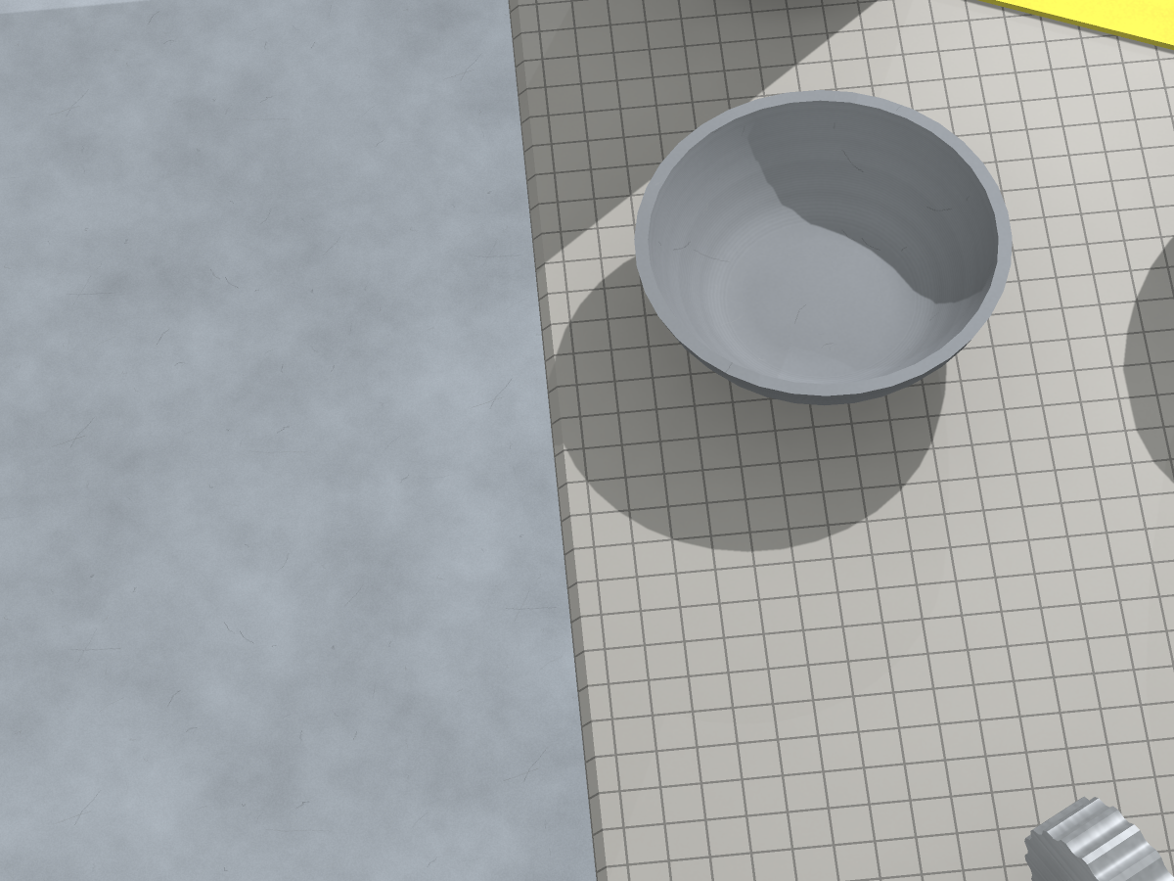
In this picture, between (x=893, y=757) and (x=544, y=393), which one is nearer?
(x=893, y=757)

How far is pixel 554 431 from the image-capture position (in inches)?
31.06

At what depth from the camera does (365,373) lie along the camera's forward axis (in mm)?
1784

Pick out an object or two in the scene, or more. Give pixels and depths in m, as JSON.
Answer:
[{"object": "bowl", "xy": [823, 246], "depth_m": 0.807}]

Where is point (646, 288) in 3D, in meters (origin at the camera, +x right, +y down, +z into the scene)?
(0.013, -0.033, 0.774)

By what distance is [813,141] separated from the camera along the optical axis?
806 millimetres

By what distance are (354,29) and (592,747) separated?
1.201 m

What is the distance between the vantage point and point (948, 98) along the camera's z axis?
834 mm

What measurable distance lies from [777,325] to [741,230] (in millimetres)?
26

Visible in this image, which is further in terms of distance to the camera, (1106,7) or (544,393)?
(544,393)

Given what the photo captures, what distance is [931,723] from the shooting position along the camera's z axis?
744mm

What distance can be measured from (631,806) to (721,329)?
0.385 ft

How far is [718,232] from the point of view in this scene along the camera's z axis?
2.638 ft

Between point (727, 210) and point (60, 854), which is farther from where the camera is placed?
point (60, 854)

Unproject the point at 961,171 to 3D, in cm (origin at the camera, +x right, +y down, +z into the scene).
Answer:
(8.3, -6.0, 79.2)

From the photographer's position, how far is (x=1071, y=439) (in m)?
0.781

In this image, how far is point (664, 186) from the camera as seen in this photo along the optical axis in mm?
790

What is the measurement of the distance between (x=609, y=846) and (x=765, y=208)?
0.527 feet
